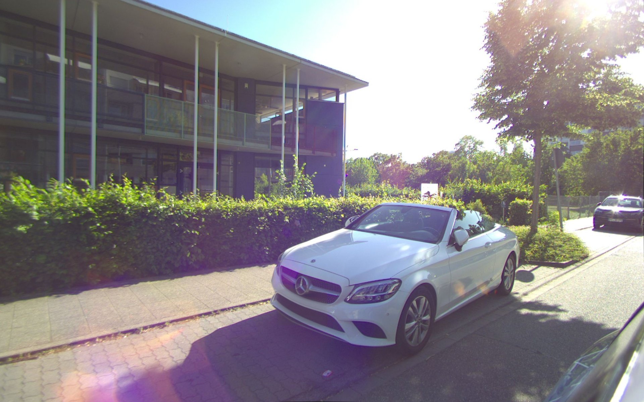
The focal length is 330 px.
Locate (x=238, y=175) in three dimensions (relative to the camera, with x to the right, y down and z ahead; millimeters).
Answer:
(-3876, -1050, 16306)

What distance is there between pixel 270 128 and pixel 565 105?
10.7 m

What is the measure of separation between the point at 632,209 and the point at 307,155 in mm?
15367

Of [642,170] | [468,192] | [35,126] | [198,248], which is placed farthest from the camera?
[642,170]

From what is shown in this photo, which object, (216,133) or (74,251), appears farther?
(216,133)

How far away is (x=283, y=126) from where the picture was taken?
14569mm

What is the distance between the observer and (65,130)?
11.5 m

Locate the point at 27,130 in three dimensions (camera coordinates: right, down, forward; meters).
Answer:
(-9.63, -2.14, 11.04)

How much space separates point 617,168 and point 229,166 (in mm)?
40314

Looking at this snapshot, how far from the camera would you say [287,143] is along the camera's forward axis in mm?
15533

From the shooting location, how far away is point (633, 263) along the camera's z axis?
7.78 meters

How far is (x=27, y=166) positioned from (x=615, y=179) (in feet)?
159

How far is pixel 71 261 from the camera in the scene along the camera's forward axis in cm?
472

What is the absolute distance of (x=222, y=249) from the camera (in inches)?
242

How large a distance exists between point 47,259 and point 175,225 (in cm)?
172

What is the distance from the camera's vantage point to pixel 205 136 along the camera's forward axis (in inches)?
511

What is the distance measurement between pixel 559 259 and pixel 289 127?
11.3 meters

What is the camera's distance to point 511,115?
872 centimetres

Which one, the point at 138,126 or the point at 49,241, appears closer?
the point at 49,241

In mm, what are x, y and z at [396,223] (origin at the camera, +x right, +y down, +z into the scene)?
(1360, 429, 5712)

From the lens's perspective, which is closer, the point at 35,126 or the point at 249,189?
the point at 35,126

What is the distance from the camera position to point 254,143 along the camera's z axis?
14.4m

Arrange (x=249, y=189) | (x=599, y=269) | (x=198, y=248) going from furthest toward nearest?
(x=249, y=189) > (x=599, y=269) > (x=198, y=248)
